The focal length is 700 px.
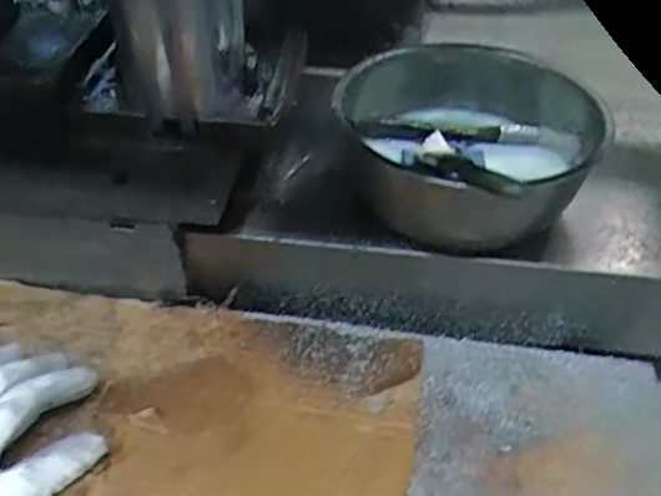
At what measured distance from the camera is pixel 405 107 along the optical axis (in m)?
0.53

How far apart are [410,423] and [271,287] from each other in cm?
15.7

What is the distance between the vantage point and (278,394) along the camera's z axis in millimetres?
447

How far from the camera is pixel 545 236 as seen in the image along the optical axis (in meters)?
0.49

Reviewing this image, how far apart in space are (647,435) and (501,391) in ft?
0.30

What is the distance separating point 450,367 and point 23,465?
271 millimetres

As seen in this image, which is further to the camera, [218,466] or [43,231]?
[43,231]

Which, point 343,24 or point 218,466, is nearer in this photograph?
point 218,466

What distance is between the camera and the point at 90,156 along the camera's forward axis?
0.50 meters

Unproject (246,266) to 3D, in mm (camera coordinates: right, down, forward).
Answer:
(-65, 14, 540)

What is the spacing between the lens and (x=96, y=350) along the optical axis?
48.1 cm

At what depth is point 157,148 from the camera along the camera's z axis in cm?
48.5

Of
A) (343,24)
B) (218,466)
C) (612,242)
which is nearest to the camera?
(218,466)

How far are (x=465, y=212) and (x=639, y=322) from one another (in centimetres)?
16.5

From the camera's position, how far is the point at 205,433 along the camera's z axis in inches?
16.61

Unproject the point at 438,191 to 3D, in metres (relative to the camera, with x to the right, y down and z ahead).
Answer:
(0.068, -0.036, 0.436)

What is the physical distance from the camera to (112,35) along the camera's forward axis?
0.48 m

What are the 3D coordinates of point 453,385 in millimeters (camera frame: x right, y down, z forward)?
(82, 92, 465)

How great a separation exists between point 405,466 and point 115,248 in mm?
252

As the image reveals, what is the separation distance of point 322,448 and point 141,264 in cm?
19.3

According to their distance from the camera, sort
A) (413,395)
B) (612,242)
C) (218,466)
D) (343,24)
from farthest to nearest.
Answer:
(343,24)
(612,242)
(413,395)
(218,466)

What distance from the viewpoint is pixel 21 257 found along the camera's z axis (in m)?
0.52

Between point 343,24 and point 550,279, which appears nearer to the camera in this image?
point 550,279
